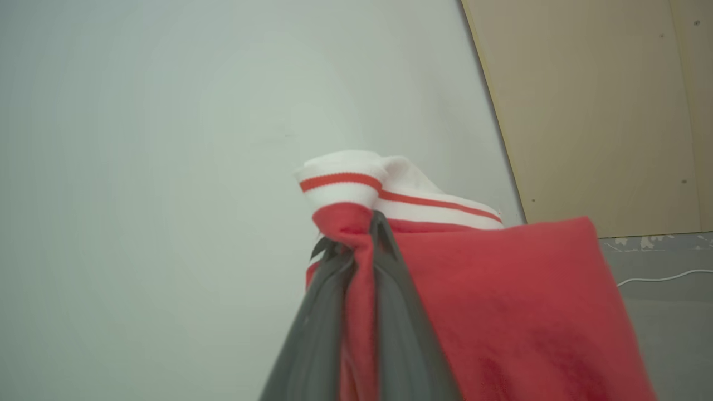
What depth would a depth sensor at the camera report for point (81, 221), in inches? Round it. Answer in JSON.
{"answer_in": 12}
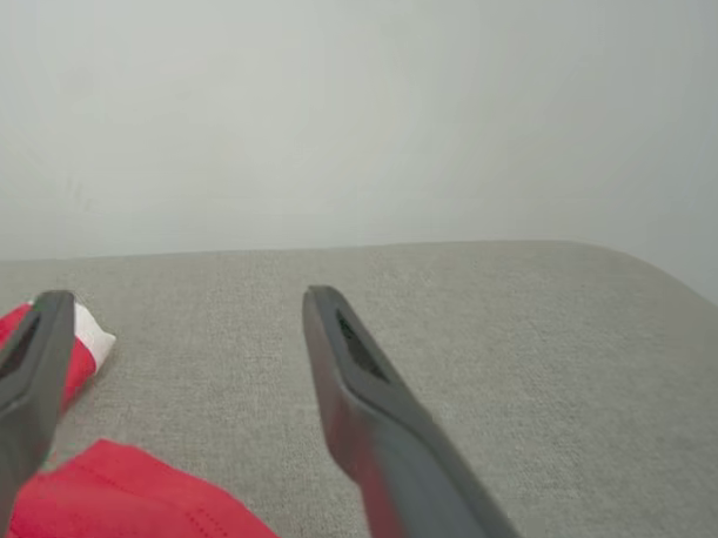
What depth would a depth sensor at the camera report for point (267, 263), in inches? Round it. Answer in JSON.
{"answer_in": 17}
